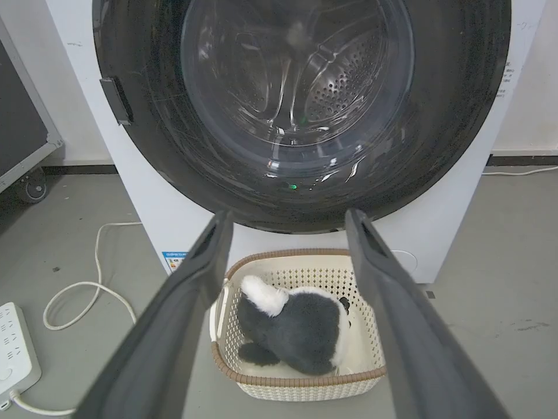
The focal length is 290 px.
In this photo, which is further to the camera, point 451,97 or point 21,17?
point 21,17

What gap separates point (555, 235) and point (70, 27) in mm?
1146

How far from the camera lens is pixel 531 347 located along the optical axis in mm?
523

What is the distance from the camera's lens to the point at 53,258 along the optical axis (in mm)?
850

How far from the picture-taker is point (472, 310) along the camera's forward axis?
0.598 metres

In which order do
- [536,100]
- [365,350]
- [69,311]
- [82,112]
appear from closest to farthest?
[365,350] → [69,311] → [536,100] → [82,112]

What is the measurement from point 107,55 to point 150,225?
0.313 m

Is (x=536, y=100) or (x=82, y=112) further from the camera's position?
(x=82, y=112)

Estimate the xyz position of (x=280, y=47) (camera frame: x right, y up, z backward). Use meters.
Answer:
(0.001, 0.223, -0.384)

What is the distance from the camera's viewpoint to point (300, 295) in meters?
0.525

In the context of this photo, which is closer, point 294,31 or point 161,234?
point 294,31

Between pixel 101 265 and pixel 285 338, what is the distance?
1.942 ft

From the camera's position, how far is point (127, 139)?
1.457 feet

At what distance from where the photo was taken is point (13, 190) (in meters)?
1.033

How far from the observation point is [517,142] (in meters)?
0.937

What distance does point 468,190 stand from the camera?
0.454 m

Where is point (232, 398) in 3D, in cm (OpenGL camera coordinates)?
(-8.4, -34.1, -51.9)

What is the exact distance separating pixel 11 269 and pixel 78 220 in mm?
223

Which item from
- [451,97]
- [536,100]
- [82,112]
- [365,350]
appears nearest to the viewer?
[451,97]

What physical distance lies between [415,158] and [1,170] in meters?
1.193

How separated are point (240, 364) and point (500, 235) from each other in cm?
75.5

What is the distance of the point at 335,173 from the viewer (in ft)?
1.451

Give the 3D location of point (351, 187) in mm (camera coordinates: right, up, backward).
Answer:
(110, 33, -430)
